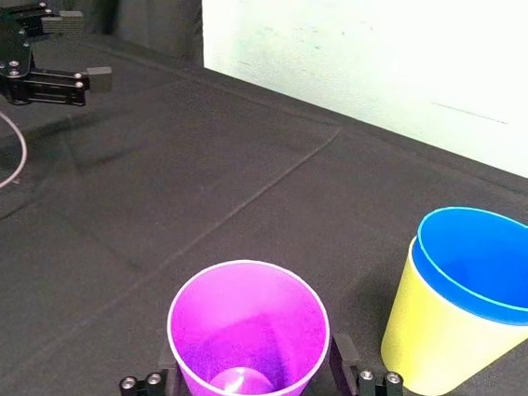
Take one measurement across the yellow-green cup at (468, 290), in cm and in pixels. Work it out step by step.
True size ≈ 10.3 cm
Opposite edges: (438, 394), (492, 212)
Apparent size = √((492 - 438)² + (394 - 212)²) = 190 px
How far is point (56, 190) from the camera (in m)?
0.342
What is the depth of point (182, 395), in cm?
20.3
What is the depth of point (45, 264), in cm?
27.3
